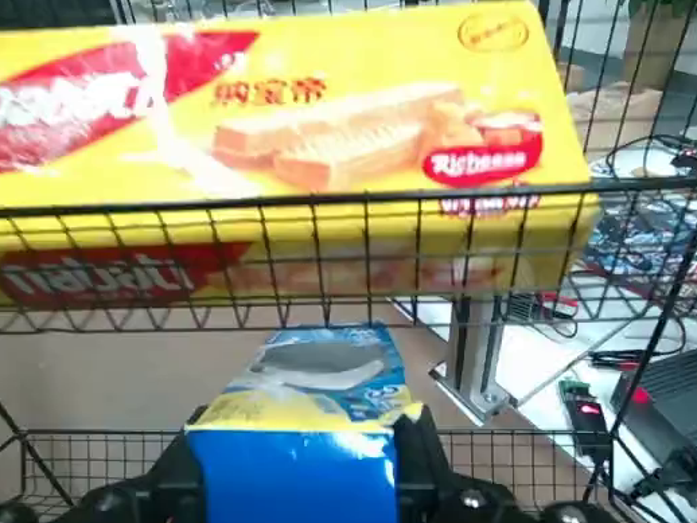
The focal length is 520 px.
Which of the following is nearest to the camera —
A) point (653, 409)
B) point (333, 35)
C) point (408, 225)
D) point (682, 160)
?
point (408, 225)

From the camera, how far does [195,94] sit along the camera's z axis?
0.532 ft

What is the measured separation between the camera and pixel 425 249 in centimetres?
13.5

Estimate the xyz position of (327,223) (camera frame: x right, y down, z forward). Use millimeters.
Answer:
(-5, -9, 130)

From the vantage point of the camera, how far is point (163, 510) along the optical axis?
10.9 cm

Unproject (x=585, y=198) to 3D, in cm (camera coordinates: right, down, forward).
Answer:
(5.7, -1.5, 12.4)

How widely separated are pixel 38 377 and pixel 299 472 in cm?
62.5

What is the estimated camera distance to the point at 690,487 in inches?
17.81

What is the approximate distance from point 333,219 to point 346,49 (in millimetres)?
70

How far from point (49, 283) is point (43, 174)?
31 millimetres

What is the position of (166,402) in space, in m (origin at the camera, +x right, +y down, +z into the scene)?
(-0.203, 0.158, 0.574)

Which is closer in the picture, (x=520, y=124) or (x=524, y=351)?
(x=520, y=124)

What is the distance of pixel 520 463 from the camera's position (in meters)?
0.495

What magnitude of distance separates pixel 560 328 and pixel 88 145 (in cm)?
59.4

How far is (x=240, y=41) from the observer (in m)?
0.175

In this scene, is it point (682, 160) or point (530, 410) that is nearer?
point (530, 410)

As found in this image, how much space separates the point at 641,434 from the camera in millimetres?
499

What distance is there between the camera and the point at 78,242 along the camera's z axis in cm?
13.5

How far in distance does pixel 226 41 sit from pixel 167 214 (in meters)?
0.075

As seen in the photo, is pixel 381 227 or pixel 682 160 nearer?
pixel 381 227

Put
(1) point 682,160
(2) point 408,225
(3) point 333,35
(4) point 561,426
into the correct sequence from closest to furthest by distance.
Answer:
(2) point 408,225, (3) point 333,35, (4) point 561,426, (1) point 682,160

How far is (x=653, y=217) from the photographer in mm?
773

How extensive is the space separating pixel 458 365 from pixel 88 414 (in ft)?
1.332
